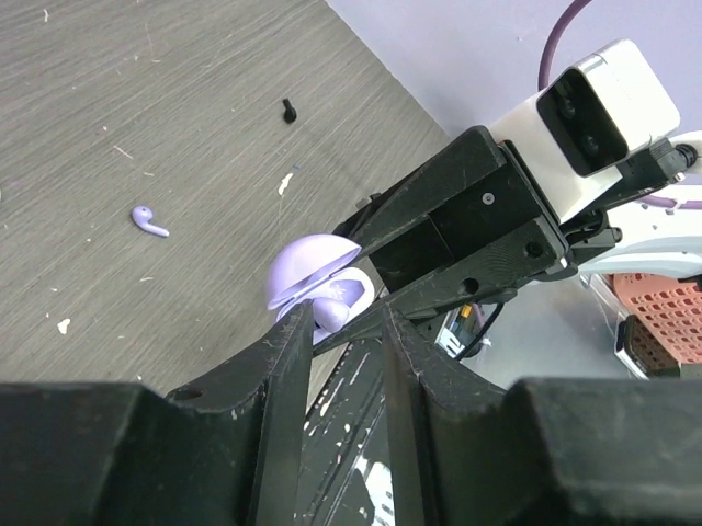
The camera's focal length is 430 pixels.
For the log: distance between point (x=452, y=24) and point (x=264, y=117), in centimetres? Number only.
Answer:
31.2
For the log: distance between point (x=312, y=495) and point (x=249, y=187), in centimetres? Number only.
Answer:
28.4
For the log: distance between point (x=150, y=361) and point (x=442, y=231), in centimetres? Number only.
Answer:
24.0
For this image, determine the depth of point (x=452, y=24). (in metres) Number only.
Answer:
0.583
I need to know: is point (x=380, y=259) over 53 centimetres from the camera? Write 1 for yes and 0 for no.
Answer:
0
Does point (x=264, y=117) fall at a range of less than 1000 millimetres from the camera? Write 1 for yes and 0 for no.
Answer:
1
